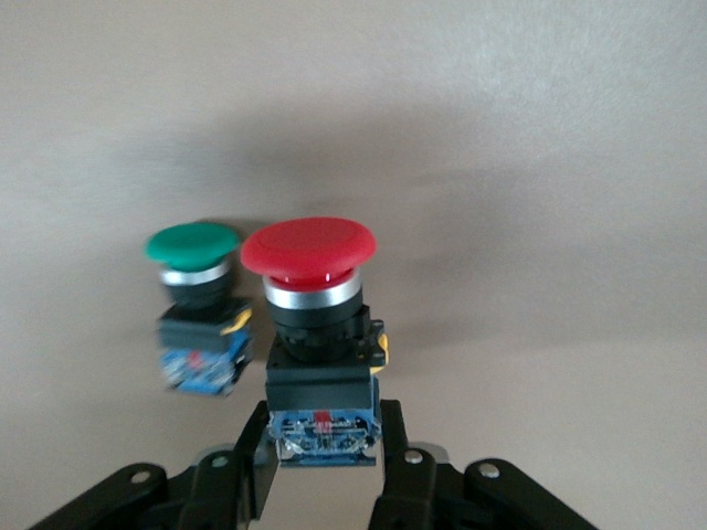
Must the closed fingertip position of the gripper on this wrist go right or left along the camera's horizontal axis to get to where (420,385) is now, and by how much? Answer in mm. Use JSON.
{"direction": "right", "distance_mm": 45}

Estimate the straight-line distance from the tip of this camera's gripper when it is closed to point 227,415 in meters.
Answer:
0.114

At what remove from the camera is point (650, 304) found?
192mm

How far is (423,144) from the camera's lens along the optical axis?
0.181m

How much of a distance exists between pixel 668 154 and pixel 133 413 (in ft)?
1.019

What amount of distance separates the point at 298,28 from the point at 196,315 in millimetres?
134

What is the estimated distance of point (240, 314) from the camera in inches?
8.21

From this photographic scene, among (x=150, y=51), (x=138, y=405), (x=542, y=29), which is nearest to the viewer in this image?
(x=542, y=29)

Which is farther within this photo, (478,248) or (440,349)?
(440,349)

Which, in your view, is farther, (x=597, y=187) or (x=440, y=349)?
(x=440, y=349)

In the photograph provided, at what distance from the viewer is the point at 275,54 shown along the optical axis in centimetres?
17.7

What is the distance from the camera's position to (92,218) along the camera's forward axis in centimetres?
21.7

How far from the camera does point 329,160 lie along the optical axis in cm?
18.9

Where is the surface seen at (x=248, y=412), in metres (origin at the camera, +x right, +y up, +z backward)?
(-0.063, -0.085, -0.249)

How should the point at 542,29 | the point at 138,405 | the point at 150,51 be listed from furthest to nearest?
1. the point at 138,405
2. the point at 150,51
3. the point at 542,29

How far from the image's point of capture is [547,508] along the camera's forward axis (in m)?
0.093

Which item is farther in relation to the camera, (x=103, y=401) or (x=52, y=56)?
(x=103, y=401)

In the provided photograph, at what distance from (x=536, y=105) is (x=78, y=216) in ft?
0.733

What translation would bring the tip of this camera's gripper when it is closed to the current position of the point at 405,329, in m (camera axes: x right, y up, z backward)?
(0.036, 0.028, -0.050)

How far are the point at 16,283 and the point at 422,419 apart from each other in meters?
0.240

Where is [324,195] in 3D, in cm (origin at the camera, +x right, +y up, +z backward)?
(-1.5, 3.2, -19.5)

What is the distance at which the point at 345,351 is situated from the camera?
13.4cm

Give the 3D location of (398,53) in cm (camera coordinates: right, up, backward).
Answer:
(1.7, 8.5, -17.0)

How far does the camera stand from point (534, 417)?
0.729 ft

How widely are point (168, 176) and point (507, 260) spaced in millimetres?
164

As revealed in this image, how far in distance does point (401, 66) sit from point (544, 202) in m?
0.083

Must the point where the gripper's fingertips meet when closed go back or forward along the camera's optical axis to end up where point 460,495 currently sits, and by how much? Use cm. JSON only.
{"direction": "back", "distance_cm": 5.6}
